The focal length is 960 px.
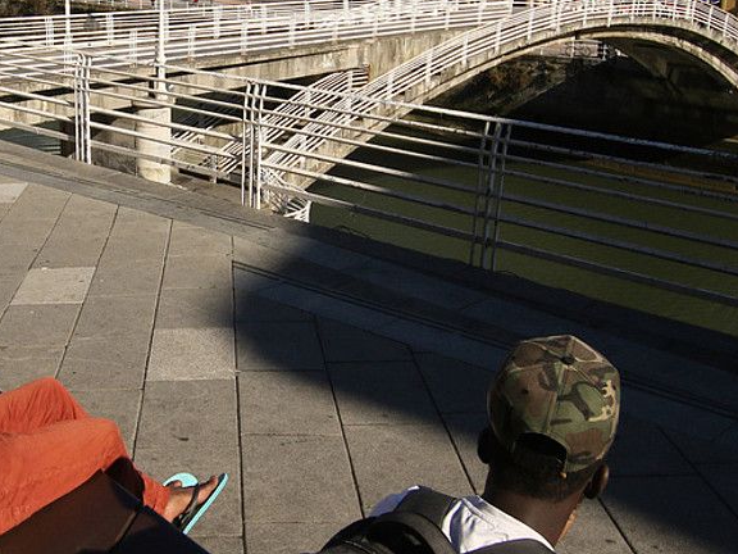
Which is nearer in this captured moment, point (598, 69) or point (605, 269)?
point (605, 269)

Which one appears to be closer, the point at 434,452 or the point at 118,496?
the point at 118,496

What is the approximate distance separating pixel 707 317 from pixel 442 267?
18.4 meters

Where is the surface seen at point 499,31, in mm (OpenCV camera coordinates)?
(3888, -7618, 30633)

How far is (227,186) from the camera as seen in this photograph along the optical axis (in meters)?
13.7

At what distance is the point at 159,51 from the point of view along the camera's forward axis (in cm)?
1890

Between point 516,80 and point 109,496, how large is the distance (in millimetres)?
45486

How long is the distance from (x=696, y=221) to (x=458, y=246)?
9.04 m

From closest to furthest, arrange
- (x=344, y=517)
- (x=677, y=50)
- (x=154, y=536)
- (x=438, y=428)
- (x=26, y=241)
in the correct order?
(x=154, y=536)
(x=344, y=517)
(x=438, y=428)
(x=26, y=241)
(x=677, y=50)

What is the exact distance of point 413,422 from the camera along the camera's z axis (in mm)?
4750

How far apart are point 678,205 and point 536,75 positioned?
137ft

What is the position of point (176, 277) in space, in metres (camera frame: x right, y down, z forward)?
(-1.30, 0.01, 6.41)

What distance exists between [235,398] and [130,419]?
0.57 meters

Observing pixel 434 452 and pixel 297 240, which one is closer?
pixel 434 452

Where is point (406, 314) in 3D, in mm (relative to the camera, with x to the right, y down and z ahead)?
(199, 218, 6006)

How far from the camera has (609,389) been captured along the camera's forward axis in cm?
201

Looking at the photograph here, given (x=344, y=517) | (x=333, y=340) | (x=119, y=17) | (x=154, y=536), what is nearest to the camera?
(x=154, y=536)

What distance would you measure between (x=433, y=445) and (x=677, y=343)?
77.0 inches

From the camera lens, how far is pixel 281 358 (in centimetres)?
532

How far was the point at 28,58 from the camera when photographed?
715 inches

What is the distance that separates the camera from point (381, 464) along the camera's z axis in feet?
14.3

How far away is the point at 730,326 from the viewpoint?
2422 cm

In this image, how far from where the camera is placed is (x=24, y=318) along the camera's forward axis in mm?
5559
